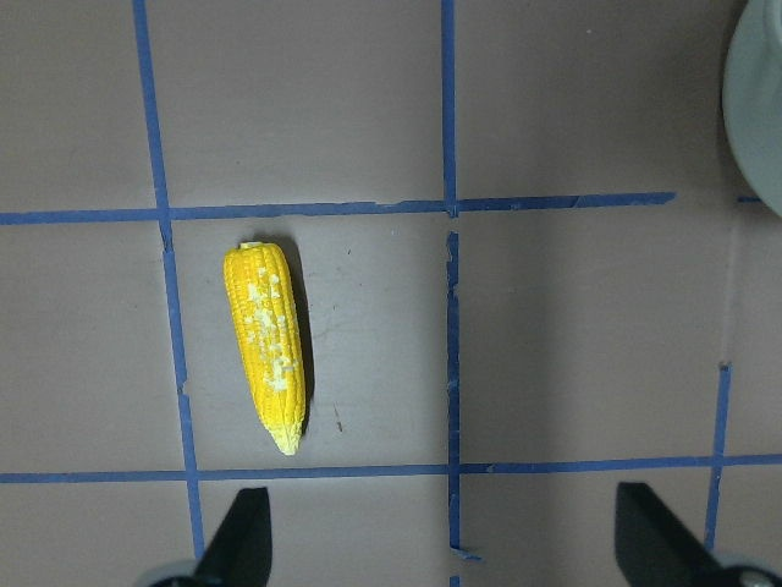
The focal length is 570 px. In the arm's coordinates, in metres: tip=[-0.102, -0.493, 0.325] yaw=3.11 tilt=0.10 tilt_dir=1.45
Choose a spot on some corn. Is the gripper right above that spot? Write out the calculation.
Corn: pixel (257, 274)
Spot straight below the gripper: (412, 285)
Error right in the image ≈ -0.123 m
Error up in the image ≈ 0.017 m
Image right, in the arm's axes = (cos(yaw), sin(yaw)) = (cos(3.11), sin(3.11)) = (-1.000, 0.032)
Image up, in the arm's axes = (-sin(yaw), cos(yaw)) = (-0.032, -1.000)
Move = error right × image right + error up × image up = -0.123 × (-1.000, 0.032) + 0.017 × (-0.032, -1.000) = (0.122, -0.021) m
Target = tip + move = (-0.102, -0.493) + (0.122, -0.021) = (0.020, -0.514) m
Distance to move = √(0.122² + (-0.021)²) = 0.124 m
Lined up (within 0.02 m)? 0.124 ≥ 0.02, so no
